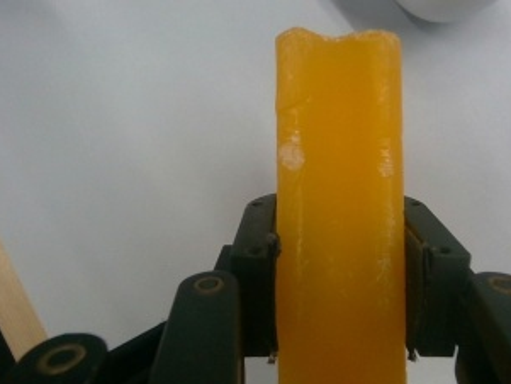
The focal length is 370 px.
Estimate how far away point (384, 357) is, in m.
0.082
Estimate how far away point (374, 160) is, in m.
0.082
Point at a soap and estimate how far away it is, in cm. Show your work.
Pixel: (340, 216)
Endpoints: (277, 218), (403, 218)
Size in the image = 403 - 277 = 126 px
Physical size ≈ 2.9 cm
Depth = focal length * physical size / size in the image = 370 * 2.9 / 126 = 8.5 cm
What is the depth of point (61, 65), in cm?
21.8
